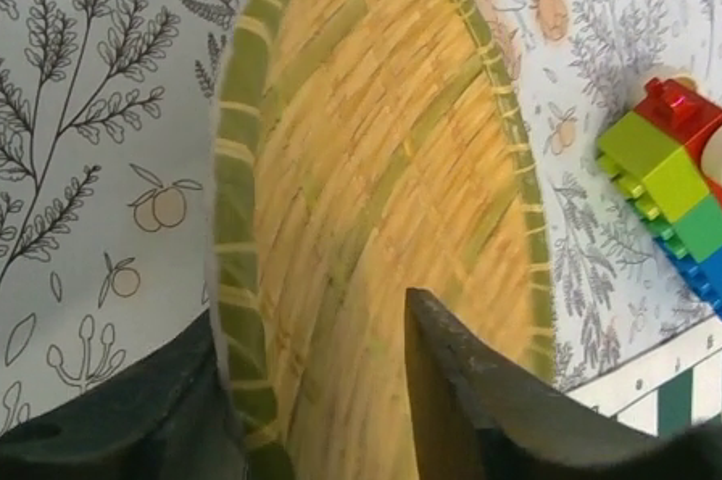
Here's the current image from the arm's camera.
Prompt: Compared with the jaws, is the woven tray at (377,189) on the left or the right?
Response: right

Prompt: Forward distance along the approach axis, fingertips to the woven tray? (Unit: millimetres)
Response: 27 mm

